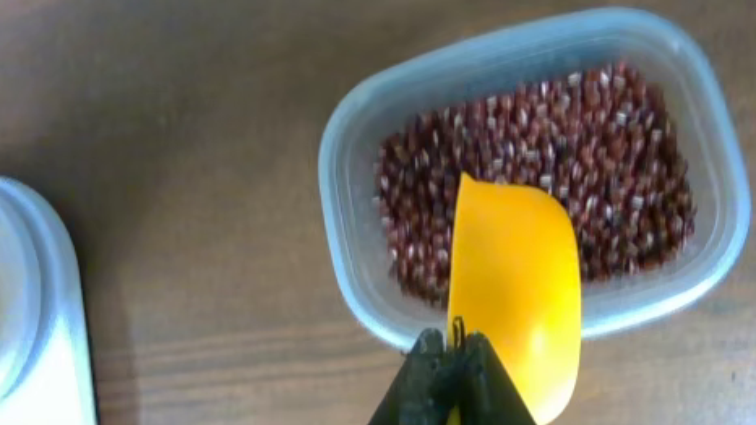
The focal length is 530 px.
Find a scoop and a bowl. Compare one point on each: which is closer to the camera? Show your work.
Scoop: pixel (516, 255), depth ≈ 11.3 cm
Bowl: pixel (545, 49), depth ≈ 21.4 cm
Depths: 11.3 < 21.4
Closer: scoop
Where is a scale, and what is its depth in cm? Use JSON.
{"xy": [36, 422], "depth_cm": 29.6}
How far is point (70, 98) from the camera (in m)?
0.347
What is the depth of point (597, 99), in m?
0.230
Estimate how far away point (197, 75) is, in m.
0.328
